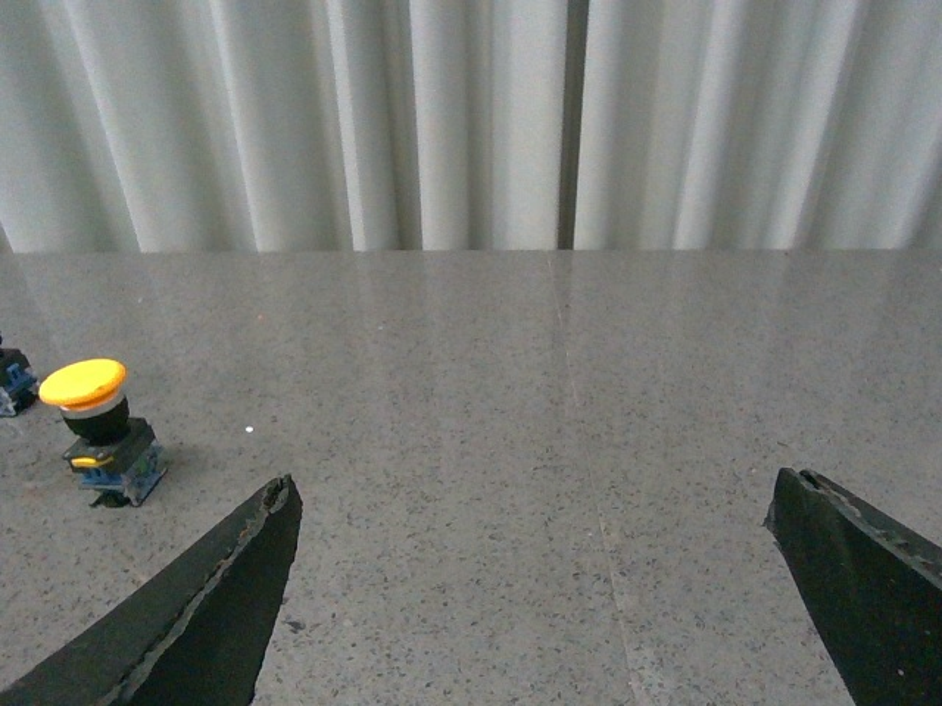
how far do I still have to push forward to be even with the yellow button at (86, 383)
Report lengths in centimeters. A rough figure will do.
17cm
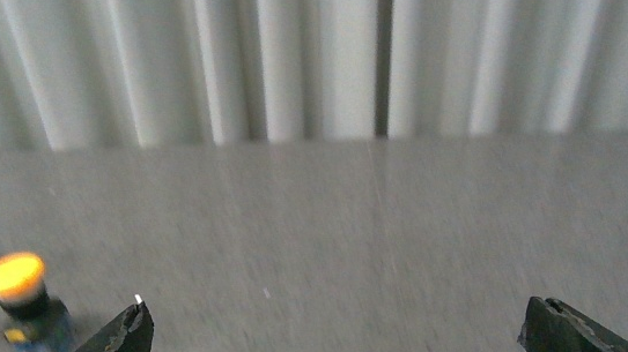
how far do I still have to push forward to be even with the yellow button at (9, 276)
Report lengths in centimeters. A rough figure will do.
16cm
